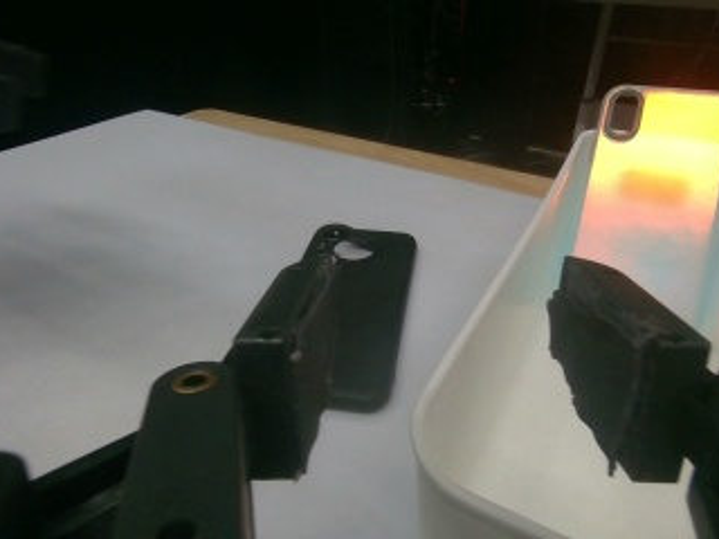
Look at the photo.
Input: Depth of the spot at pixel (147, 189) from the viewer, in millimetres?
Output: Approximately 463 millimetres.
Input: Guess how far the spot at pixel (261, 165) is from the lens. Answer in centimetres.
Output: The depth is 50.6 centimetres.
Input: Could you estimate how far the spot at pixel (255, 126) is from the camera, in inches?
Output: The camera is 26.3 inches from the spot at pixel (255, 126).
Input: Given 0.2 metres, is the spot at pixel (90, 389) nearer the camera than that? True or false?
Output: false
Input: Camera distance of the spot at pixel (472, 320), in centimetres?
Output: 14.7 centimetres.
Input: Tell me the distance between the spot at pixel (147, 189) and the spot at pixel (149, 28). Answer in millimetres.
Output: It comes to 1054 millimetres.
